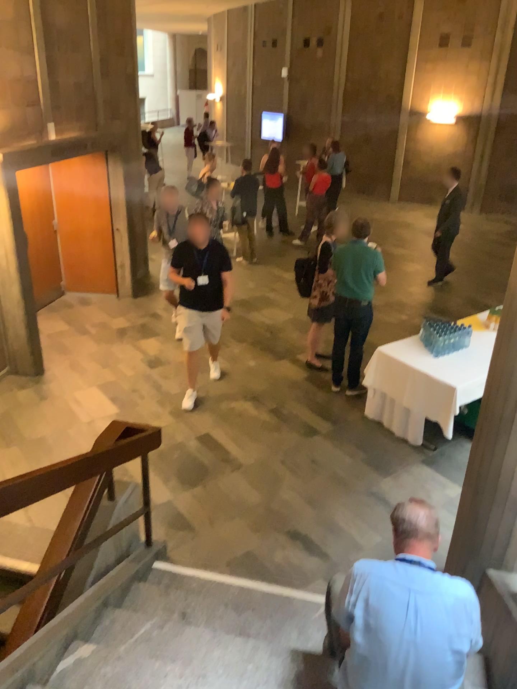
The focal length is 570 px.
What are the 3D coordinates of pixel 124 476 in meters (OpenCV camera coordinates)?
(-0.88, 0.92, 3.77)

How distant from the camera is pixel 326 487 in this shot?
459 centimetres

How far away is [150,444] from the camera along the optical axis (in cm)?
339

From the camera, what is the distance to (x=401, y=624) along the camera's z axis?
2031mm

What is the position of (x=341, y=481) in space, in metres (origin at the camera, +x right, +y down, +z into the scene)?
(0.69, 1.18, 4.67)

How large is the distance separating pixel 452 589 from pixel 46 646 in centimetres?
171

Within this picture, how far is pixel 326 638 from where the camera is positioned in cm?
224

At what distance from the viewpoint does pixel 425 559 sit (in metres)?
2.24

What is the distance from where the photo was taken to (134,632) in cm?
283

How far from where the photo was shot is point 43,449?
4602 millimetres

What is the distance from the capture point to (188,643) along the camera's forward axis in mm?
2799

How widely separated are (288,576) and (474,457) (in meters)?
1.47

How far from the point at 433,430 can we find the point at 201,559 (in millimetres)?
2318

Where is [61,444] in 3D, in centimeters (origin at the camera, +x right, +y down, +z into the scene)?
(-160, 88, 469)

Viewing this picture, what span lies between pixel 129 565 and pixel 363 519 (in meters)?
1.78

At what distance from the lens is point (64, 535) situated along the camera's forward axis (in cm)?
274
